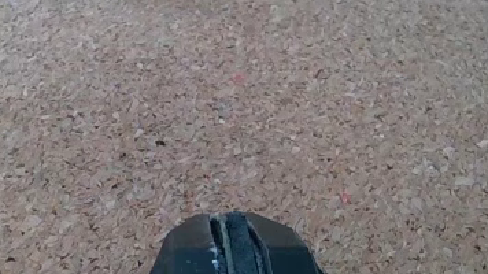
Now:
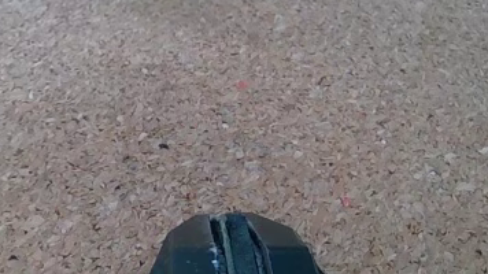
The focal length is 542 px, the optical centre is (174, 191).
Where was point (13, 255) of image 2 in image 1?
[10, 257]
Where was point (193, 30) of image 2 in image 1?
[188, 23]
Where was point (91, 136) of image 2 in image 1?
[87, 133]
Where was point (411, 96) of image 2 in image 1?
[409, 88]
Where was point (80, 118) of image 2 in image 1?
[75, 115]
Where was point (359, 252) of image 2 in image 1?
[358, 249]
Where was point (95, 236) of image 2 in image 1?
[93, 236]
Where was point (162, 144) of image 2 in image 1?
[159, 141]
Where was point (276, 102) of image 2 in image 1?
[273, 96]
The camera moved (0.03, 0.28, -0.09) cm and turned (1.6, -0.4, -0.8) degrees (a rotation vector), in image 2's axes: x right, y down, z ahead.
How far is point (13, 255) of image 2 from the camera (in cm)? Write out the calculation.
In image 1: (10, 257)
Lens distortion: small
Corrected for the turn = (10, 257) rotated by (-1.6, 0.4, 0.8) degrees = (13, 270)
Parallax in y = 270 − 255 = 15 px
Pixels from centre = 270 − 191 = 79 px
Depth = (focal length × move down − pixels from centre × move ahead) / parallax = (542 × 0.28 − 79 × (-0.09)) / 15 = (151.76 − (-7.11)) / 15 = 158.87 / 15 = 10.6 cm
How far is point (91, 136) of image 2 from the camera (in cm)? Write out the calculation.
In image 1: (87, 133)
Lens distortion: small
Corrected for the turn = (87, 133) rotated by (-1.6, 0.4, 0.8) degrees = (92, 147)
Parallax in y = 147 − 136 = 11 px
Pixels from centre = 147 − 191 = -44 px
Depth = (focal length × move down − pixels from centre × move ahead) / parallax = (542 × 0.28 − (-44) × (-0.09)) / 11 = (151.76 − 3.96) / 11 = 147.8 / 11 = 13.4 cm
